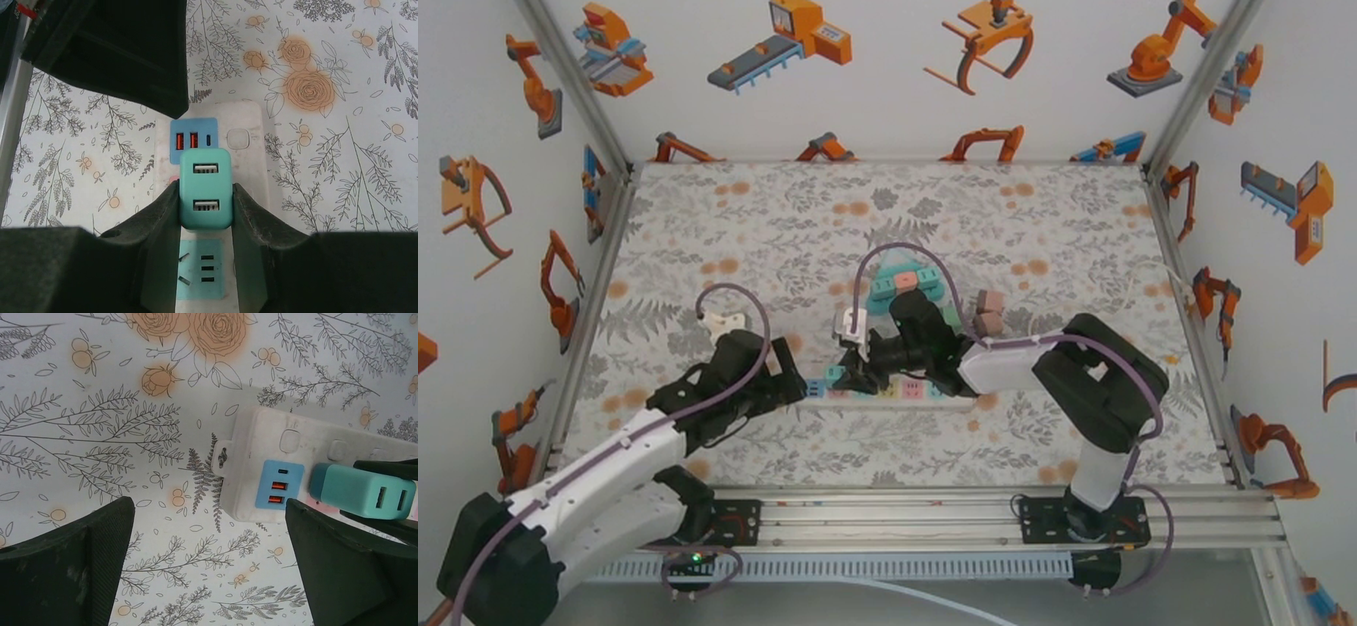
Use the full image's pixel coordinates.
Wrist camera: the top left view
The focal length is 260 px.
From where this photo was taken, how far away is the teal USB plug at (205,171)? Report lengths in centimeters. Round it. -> I'd estimate 13 cm.
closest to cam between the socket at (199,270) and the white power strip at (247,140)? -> The socket is closest.
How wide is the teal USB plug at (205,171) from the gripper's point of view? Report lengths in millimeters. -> About 25 mm, judging by the image.
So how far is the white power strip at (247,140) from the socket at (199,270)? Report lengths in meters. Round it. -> Estimated: 0.09 m.
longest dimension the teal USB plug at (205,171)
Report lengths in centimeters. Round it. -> About 4 cm.
